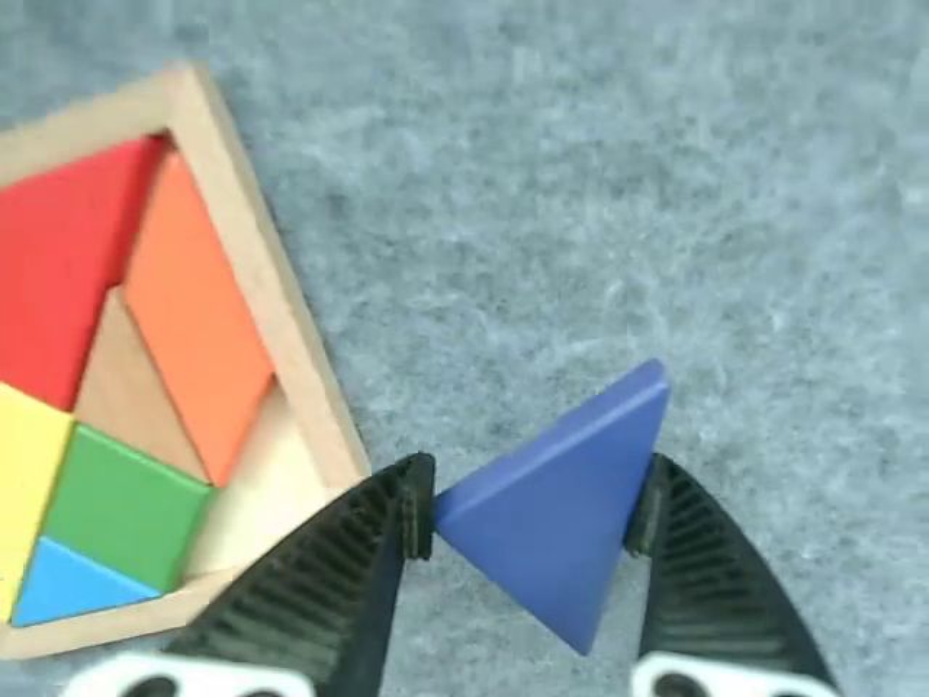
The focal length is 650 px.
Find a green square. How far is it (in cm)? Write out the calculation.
Location: (124, 508)
Opposite edges: (59, 478), (192, 540)
Size in pixels = sqrt((192 - 59)^2 + (540 - 478)^2) = 147 px
Physical size ≈ 3.6 cm
Distance from the camera = focal length * physical size / size in pixels = 650 * 3.6 / 147 = 15.9 cm
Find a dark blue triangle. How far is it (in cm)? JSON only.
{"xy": [540, 516], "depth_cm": 11.7}
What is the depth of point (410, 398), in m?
0.156
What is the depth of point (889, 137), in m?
0.130
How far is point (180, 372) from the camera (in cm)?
15.1
